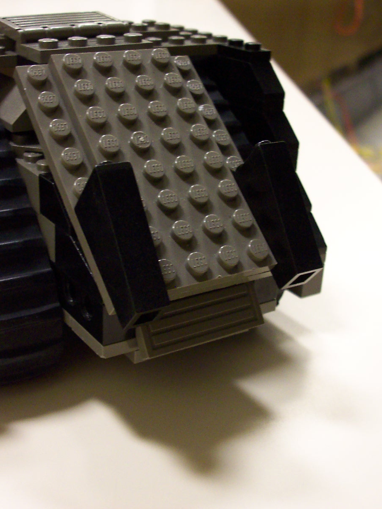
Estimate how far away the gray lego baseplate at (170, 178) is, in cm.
17.1
